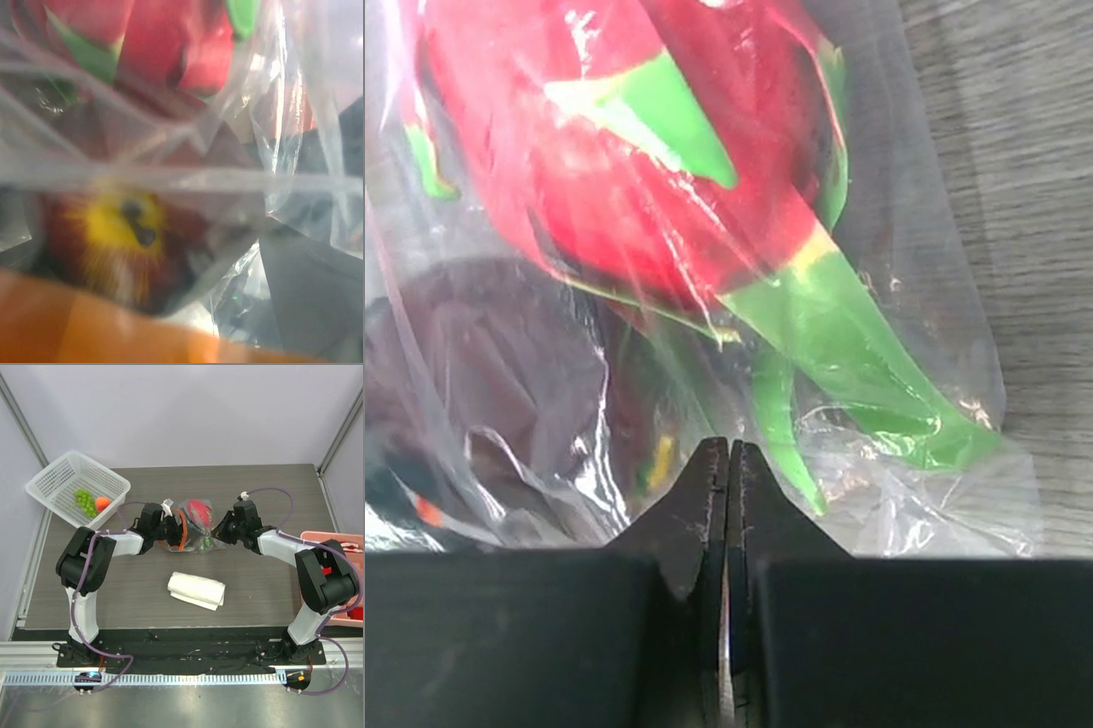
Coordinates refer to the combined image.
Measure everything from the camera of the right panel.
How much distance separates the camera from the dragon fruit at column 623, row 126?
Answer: approximately 5.8 inches
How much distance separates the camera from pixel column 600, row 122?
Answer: approximately 5.9 inches
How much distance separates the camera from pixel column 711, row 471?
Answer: approximately 4.7 inches
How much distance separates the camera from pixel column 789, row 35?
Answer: approximately 6.1 inches
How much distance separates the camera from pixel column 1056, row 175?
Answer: approximately 6.0 inches
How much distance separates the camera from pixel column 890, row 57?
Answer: approximately 6.8 inches
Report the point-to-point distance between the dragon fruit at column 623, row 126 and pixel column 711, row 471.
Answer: approximately 3.1 inches
